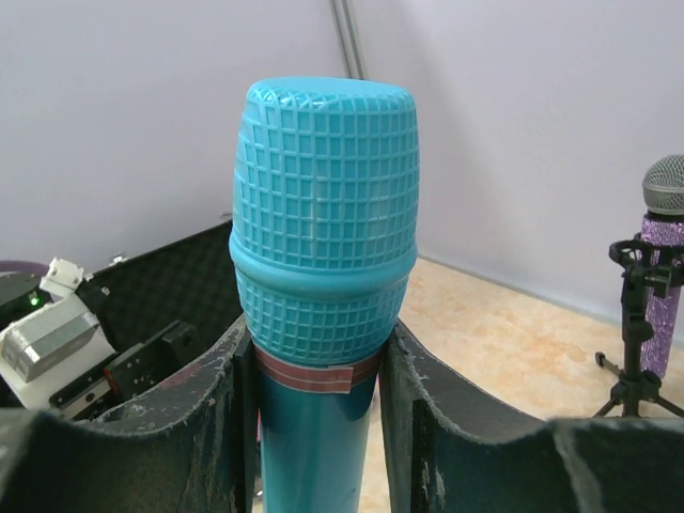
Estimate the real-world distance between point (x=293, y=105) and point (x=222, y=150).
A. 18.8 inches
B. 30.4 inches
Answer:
B
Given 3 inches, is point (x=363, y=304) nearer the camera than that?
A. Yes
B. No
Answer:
B
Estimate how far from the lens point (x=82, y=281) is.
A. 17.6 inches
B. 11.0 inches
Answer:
B
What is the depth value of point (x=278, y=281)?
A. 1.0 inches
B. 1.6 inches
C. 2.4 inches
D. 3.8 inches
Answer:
D
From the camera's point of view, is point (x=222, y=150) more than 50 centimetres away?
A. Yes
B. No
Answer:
A
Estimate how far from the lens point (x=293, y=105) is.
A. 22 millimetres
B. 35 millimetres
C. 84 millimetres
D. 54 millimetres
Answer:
C
